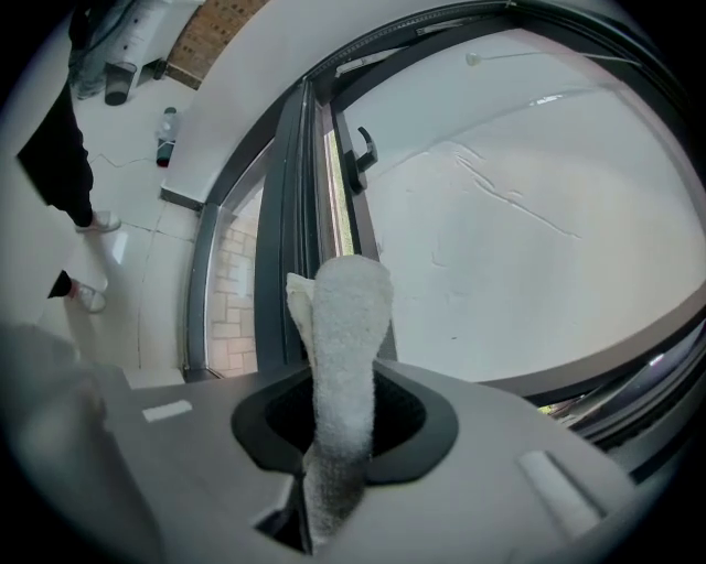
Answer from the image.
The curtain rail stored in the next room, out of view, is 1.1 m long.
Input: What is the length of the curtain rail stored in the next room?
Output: The curtain rail is 1.1 m long.
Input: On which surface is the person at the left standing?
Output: The tiled floor
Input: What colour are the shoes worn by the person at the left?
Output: White
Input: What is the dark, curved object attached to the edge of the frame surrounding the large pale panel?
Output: A window handle
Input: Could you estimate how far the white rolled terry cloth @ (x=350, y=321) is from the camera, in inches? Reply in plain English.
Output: Its depth is about 3.2 inches.
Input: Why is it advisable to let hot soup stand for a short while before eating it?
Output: Letting it stand allows it to cool, which reduces the risk of burning the mouth.
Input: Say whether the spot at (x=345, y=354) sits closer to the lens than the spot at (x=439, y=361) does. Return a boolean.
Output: True
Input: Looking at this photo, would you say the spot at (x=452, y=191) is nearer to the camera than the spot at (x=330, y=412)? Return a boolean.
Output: False
